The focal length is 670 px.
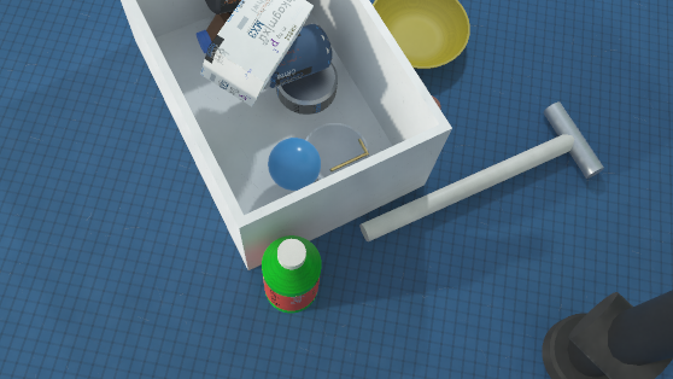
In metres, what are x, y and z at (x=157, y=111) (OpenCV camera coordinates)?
(-0.246, -0.107, 0.924)

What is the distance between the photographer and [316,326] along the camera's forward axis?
32.70 inches

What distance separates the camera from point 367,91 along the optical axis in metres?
0.923

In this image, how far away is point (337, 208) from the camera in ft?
2.633

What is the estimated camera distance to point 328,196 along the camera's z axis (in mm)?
746

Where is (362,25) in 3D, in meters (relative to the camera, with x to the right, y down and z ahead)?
(0.032, -0.203, 0.835)

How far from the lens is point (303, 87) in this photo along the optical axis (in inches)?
35.79

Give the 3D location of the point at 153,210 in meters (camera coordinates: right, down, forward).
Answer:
(-0.237, 0.027, 0.872)

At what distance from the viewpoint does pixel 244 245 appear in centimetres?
75.2

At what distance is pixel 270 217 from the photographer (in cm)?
71.4

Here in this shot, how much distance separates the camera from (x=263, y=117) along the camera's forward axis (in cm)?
92.8

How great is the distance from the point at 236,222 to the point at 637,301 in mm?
529

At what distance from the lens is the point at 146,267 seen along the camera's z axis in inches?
33.22

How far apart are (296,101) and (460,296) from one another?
1.089ft

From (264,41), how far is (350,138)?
203 mm
